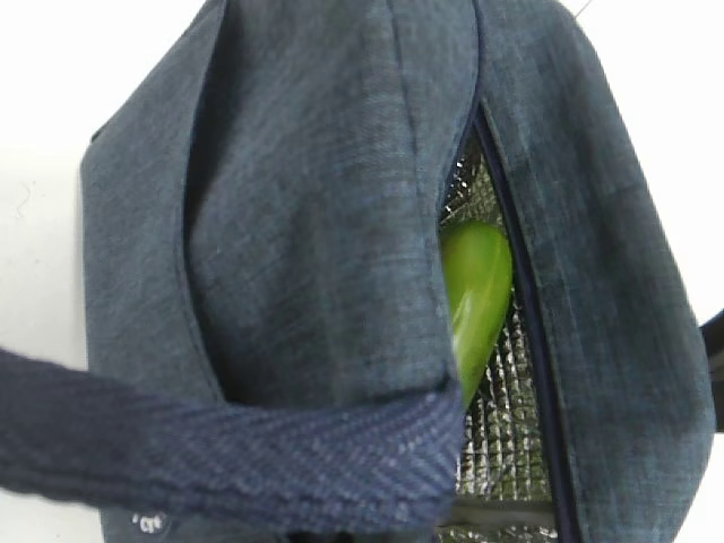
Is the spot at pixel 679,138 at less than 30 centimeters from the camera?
no
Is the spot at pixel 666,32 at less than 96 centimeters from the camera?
yes
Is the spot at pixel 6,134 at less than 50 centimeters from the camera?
yes
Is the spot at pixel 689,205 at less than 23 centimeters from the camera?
no
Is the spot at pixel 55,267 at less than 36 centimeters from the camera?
yes
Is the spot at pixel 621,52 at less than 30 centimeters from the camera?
no
